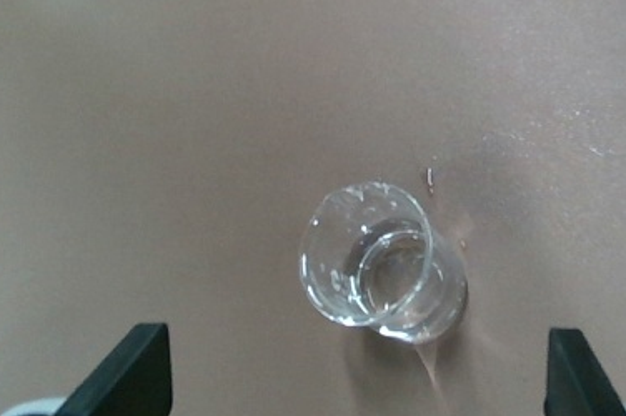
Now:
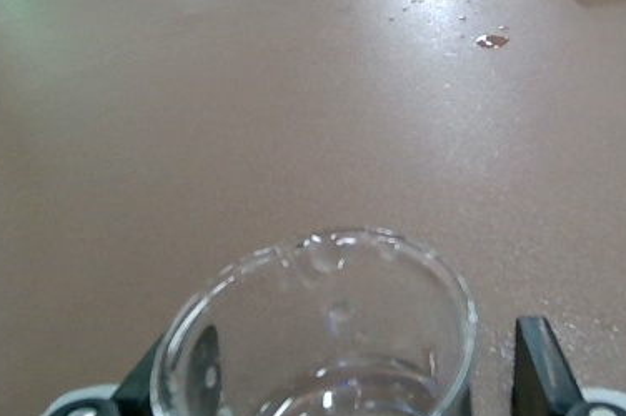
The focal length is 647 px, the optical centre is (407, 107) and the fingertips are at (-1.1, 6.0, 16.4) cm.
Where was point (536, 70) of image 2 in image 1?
out of view
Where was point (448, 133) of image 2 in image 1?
out of view
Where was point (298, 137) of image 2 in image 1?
[291, 28]
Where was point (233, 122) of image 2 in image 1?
[238, 23]
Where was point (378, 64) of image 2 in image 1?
out of view
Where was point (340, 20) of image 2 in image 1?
out of view
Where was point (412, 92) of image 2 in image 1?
out of view
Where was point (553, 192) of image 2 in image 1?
[488, 47]
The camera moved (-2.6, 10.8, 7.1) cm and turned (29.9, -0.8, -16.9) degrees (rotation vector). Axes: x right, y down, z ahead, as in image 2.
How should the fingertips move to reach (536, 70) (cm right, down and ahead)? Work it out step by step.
Same point in image 1: out of view, so can't triangulate
Depth ~ 29.0 cm
Right of the camera = (x - centre x) * depth / focal length = (536 - 407) * 29.0 / 647 = 5.8 cm
Down from the camera = (y - centre y) * depth / focal length = (70 - 107) * 29.0 / 647 = -1.7 cm
Offset = (right, down, depth) - fingertips = (5.8, -1.7, 29.0) - (-1.1, 6.0, 16.4) = (6.9, -7.7, 12.6) cm
Between the fingers? no
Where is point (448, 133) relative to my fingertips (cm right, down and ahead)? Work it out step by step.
Same point in image 1: out of view, so can't triangulate
Depth ~ 25.1 cm
Right of the camera = (x - centre x) * depth / focal length = (448 - 407) * 25.1 / 647 = 1.6 cm
Down from the camera = (y - centre y) * depth / focal length = (133 - 107) * 25.1 / 647 = 1.0 cm
Offset = (right, down, depth) - fingertips = (1.6, 1.0, 25.1) - (-1.1, 6.0, 16.4) = (2.7, -5.0, 8.7) cm
Between the fingers? no
